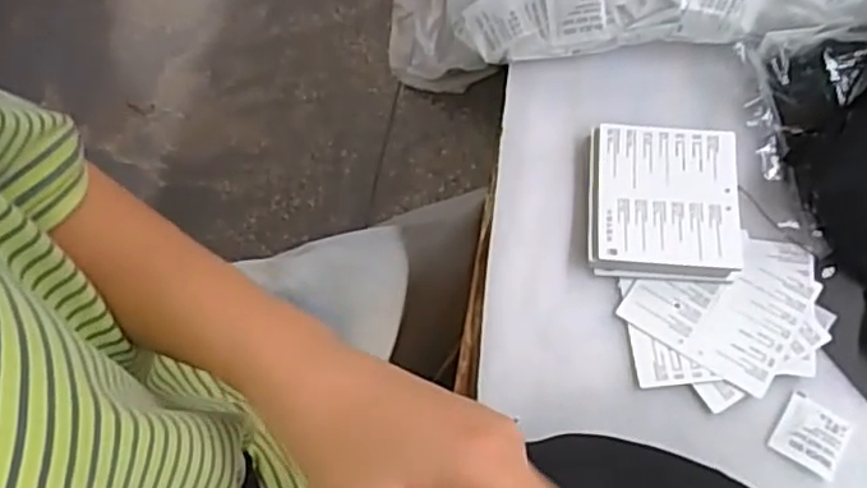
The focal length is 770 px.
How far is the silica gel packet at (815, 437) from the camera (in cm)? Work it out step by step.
Edges: (778, 419), (844, 455)
True size ≈ 4.4 cm
Apparent size = √((844 - 778)² + (455 - 419)²) = 75 px
Distance from the camera = focal length × true size / apparent size = 770 × 4.4 / 75 = 45.2 cm
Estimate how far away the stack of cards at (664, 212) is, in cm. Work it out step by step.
Edges: (587, 201), (739, 201)
True size ≈ 9.9 cm
Apparent size = 739 - 587 = 152 px
Distance from the camera = focal length × true size / apparent size = 770 × 9.9 / 152 = 50.2 cm
